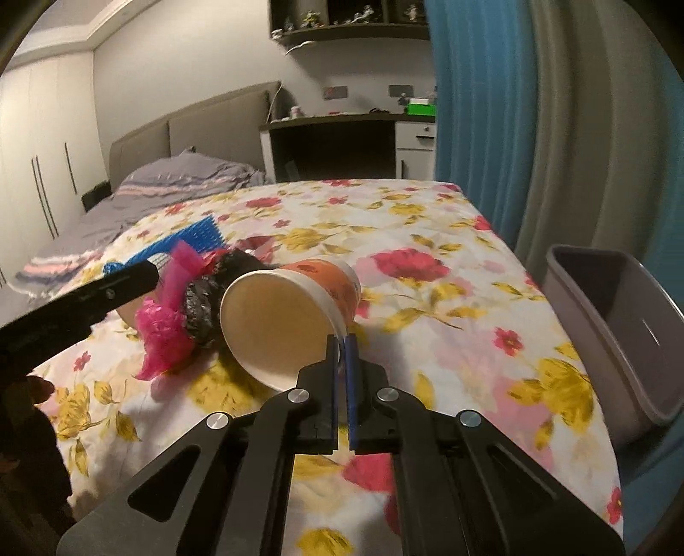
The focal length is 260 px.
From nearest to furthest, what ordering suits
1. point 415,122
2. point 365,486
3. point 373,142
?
point 365,486 → point 415,122 → point 373,142

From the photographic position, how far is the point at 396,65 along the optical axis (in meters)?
1.369

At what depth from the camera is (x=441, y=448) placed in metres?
0.061

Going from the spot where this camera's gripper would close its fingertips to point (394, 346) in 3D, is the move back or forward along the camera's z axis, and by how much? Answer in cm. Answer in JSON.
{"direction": "forward", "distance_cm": 7.1}

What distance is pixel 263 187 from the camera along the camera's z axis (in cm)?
62.1

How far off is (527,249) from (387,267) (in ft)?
1.227

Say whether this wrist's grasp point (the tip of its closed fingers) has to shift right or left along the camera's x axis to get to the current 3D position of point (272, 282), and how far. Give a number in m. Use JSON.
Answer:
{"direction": "left", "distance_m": 0.033}

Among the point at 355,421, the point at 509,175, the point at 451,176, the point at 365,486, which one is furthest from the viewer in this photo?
the point at 451,176

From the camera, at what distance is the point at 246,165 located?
152.4 centimetres

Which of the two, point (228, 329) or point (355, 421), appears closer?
point (355, 421)

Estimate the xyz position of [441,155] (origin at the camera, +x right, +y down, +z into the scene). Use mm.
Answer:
(477, -587, 1084)

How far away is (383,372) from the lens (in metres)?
0.094

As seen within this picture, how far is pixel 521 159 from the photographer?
0.417 meters

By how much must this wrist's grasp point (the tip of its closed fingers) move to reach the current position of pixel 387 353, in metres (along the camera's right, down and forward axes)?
(0.035, 0.020, 0.066)

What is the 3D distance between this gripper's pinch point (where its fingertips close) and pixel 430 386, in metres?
0.082

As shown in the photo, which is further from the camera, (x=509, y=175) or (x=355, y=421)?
(x=509, y=175)

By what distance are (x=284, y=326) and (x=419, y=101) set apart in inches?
67.81

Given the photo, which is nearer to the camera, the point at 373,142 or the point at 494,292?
the point at 494,292

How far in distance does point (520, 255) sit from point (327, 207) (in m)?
0.423

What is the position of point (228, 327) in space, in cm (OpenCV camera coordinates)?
(-6.3, 2.7, 13.9)

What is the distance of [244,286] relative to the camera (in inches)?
4.99

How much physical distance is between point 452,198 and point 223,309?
1.568 ft

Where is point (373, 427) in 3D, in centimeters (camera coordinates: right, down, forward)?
(1.0, 4.3, 6.8)

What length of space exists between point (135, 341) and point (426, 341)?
28.6 centimetres

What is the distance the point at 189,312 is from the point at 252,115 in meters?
1.736

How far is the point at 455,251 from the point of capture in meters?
0.311

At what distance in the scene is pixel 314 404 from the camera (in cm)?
7.7
